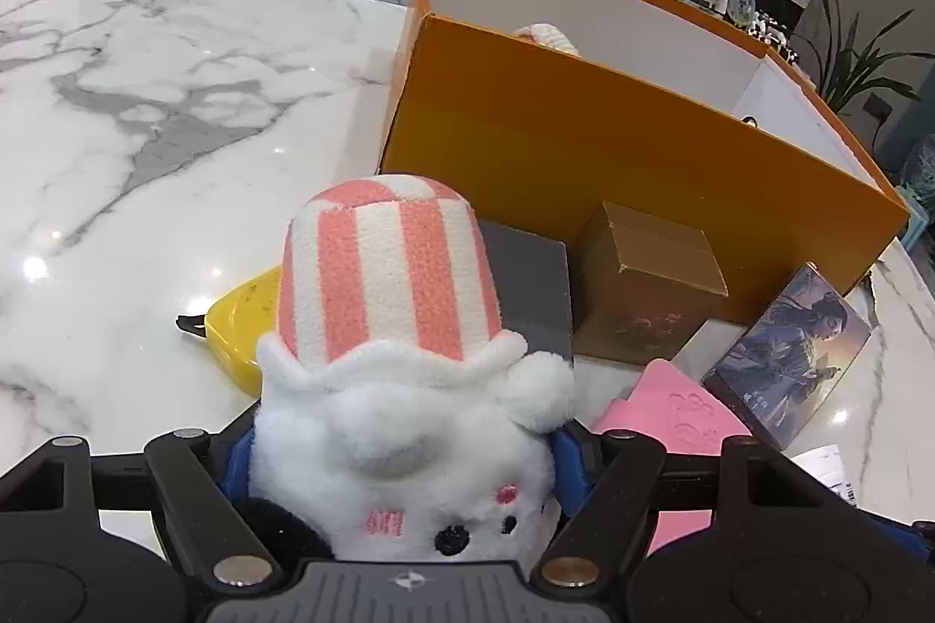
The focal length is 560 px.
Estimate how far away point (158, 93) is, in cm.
31.3
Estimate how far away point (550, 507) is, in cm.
11.3
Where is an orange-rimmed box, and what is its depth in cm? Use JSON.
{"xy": [540, 134], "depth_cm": 21.3}
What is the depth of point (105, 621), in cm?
4.6
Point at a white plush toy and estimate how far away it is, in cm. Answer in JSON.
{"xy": [403, 422], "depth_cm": 9.8}
